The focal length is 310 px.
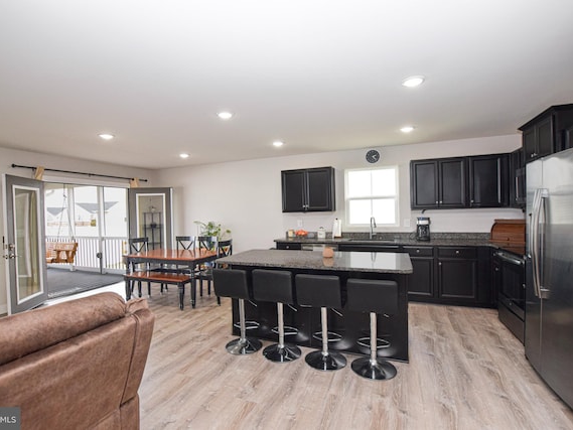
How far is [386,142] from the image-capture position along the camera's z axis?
4.95 m

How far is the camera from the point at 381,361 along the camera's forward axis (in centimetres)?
287

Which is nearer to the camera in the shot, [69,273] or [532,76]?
[532,76]

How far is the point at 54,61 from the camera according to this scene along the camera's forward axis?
202 cm

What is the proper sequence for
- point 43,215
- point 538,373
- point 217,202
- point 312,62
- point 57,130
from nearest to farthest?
point 312,62 < point 538,373 < point 57,130 < point 43,215 < point 217,202

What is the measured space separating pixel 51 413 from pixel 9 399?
8.1 inches

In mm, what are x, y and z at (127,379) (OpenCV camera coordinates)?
(-803, 827, 1519)

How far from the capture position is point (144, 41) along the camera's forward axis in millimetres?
1834

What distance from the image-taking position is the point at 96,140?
13.5 ft

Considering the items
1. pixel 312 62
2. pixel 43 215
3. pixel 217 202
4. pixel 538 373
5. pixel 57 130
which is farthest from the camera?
pixel 217 202

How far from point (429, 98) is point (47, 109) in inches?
145

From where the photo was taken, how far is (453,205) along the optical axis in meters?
4.72

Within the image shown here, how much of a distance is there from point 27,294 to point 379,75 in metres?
5.62

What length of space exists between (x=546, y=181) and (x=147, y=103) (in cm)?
343

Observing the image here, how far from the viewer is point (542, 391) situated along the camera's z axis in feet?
8.03

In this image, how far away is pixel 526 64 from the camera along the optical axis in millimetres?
2358

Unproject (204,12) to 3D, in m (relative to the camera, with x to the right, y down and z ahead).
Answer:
(-0.43, -1.06, 1.60)

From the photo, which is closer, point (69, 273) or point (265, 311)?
point (265, 311)

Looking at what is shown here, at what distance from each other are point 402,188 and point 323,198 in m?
1.31

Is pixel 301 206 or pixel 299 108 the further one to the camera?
pixel 301 206

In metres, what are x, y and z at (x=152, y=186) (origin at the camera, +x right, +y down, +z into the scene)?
(-3.16, -0.66, 7.13)

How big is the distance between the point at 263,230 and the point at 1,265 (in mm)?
4134

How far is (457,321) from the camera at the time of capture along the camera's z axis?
3.90 meters
